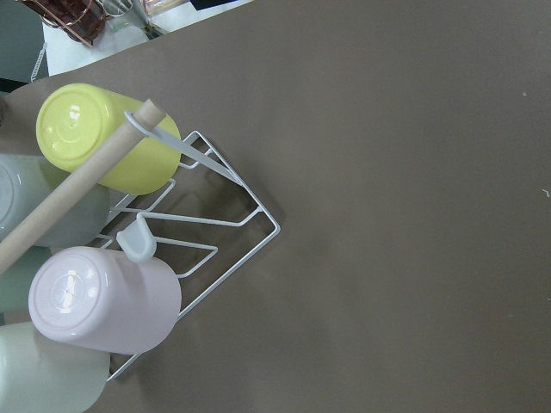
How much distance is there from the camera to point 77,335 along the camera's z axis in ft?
0.757

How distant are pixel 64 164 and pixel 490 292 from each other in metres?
0.333

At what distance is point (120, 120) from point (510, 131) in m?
0.311

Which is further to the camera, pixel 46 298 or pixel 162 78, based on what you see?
pixel 162 78

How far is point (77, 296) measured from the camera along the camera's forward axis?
23.4 centimetres

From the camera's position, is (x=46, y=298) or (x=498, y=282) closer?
(x=46, y=298)

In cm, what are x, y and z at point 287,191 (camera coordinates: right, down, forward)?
(1.1, -1.6, 37.9)

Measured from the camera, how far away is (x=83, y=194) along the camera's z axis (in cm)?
23.5

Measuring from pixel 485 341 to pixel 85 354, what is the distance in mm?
311

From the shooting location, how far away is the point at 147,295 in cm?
26.8

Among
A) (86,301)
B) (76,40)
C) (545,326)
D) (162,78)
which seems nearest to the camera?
(86,301)

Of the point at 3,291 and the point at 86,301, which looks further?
the point at 3,291

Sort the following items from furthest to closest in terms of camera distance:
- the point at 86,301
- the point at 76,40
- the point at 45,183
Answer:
the point at 76,40
the point at 45,183
the point at 86,301

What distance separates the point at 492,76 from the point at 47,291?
1.253 feet

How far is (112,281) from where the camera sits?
240mm

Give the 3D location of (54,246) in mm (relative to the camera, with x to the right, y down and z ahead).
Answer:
(-177, 30, 320)

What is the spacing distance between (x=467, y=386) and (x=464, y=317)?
2.15 inches

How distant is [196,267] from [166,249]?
3.9 cm

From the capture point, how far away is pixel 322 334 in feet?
1.166

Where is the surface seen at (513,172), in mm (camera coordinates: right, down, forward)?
(200, -31, 336)

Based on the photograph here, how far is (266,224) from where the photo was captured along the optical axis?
0.379 meters

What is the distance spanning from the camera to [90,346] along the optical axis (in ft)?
0.819

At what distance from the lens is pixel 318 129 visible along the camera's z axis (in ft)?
1.247
